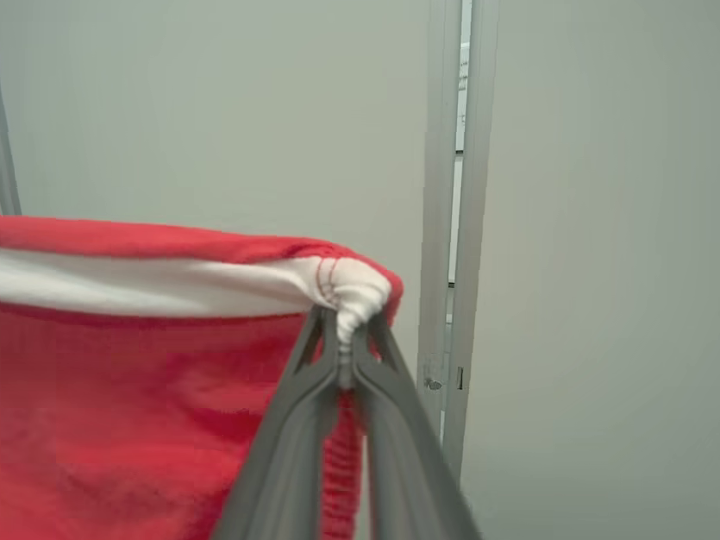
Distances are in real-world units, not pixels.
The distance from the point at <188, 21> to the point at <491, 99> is 430 mm.
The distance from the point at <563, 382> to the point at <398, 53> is 420 mm.
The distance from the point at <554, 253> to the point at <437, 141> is 178 mm.
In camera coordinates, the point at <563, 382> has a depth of 497 mm.
